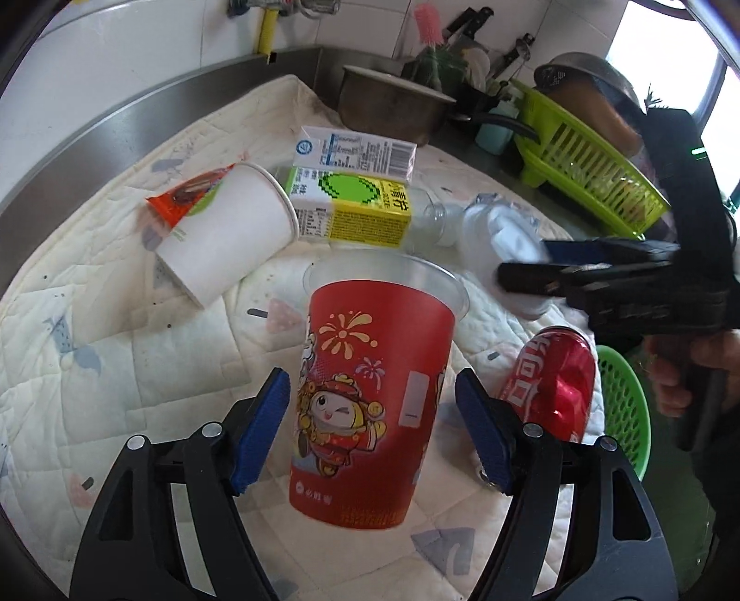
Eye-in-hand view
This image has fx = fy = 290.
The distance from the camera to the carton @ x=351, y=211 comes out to 20.4 cm.
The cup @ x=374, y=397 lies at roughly 9.6 cm from the camera.
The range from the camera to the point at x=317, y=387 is 10.2 cm.
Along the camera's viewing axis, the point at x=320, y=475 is 9.0 cm out.
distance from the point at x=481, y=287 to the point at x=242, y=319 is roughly 19.9 cm
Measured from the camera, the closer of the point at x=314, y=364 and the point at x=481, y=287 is the point at x=314, y=364.
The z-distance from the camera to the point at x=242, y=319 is 17.6 cm.
